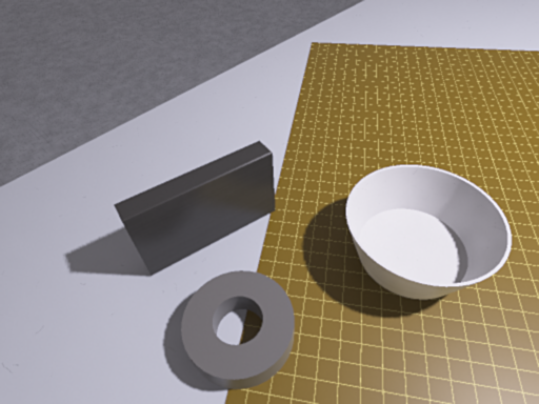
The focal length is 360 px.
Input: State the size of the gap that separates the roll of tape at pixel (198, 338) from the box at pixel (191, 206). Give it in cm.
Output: about 4.0 cm
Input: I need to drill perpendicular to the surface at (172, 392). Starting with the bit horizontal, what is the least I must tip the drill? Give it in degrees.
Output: about 90 deg
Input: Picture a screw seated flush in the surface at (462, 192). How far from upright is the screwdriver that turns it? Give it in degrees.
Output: about 73 deg
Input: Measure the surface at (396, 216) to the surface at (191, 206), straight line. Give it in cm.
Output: about 16.4 cm
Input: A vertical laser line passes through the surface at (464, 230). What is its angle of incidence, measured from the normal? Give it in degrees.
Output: about 71 deg
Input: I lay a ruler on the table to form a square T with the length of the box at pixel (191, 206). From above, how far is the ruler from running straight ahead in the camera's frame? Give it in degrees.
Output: about 33 deg
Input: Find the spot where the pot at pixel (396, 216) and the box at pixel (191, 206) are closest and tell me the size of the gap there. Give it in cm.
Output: about 6.0 cm
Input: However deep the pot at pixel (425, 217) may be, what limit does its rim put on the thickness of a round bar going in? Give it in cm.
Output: about 10.2 cm
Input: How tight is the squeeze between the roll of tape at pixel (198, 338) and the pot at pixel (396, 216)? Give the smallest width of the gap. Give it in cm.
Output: about 5.7 cm
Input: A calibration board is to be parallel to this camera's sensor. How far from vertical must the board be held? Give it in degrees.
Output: about 48 deg
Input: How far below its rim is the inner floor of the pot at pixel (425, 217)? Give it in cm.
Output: about 3.6 cm
